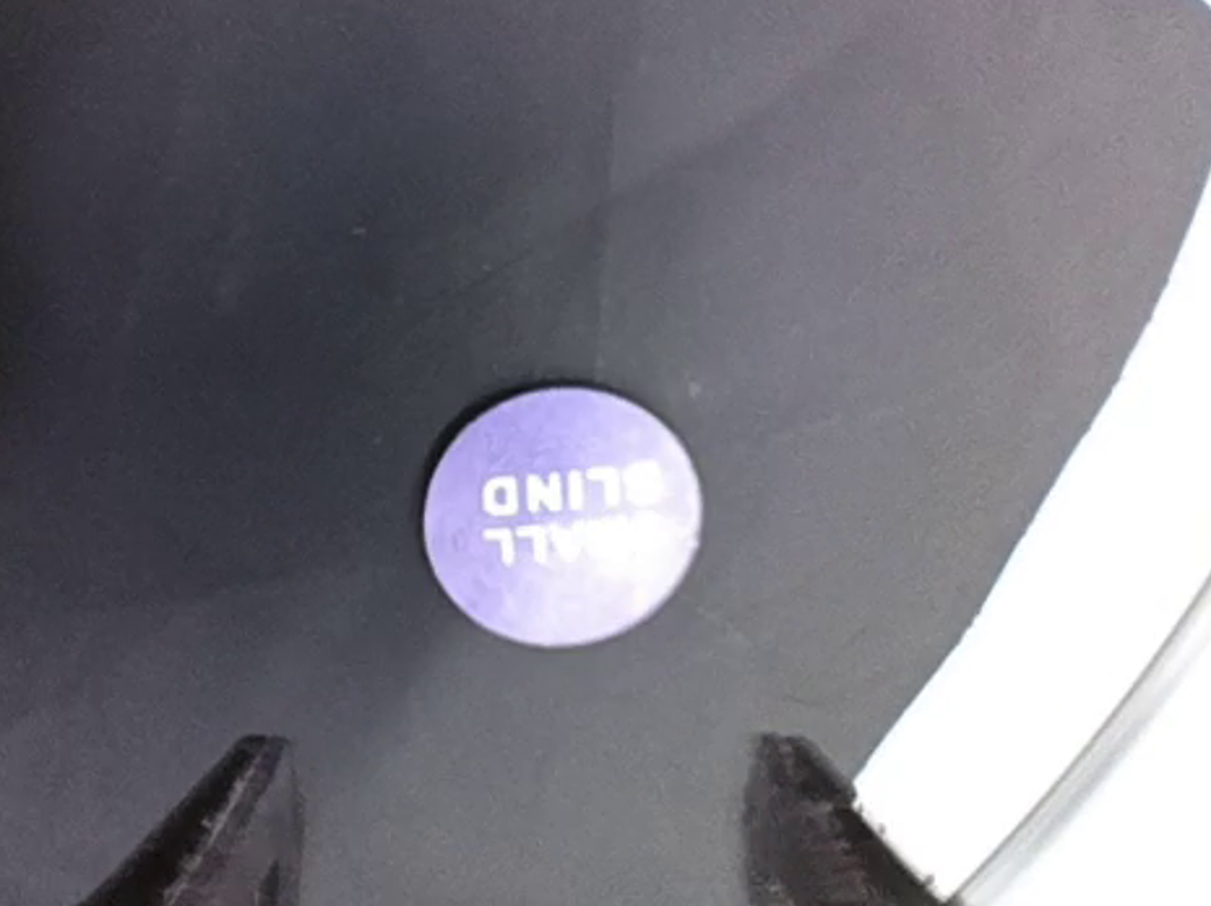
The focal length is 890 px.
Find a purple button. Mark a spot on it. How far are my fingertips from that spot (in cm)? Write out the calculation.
Where the fingertips would meet: at (523, 780), depth ≈ 9.4 cm
Purple button: at (566, 498), depth ≈ 14.7 cm
Ahead = object depth − fingertip depth = 14.7 − 9.4 = 5.3 cm
Right of the fingertips ≈ 0.7 cm
Down from the fingertips ≈ -2.4 cm
Straight-line distance = √(ahead² + right² + down²) = √(5.3² + 0.7² + (-2.4)²) = 5.9 cm
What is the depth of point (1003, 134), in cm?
14.3
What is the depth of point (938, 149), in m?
0.14
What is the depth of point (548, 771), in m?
0.16
